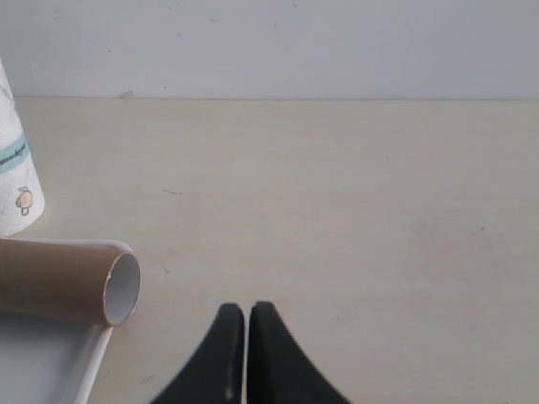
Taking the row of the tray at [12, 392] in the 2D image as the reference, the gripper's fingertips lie above it.
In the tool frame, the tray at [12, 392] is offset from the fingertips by 14.6 centimetres to the left, 13.8 centimetres down and 14.0 centimetres forward.
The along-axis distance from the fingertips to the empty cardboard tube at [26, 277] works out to 17.2 centimetres.
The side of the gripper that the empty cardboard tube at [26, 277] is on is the left.
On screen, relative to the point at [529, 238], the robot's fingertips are lower.
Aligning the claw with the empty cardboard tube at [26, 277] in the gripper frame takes 14.2 centimetres to the left and 7.5 centimetres down.
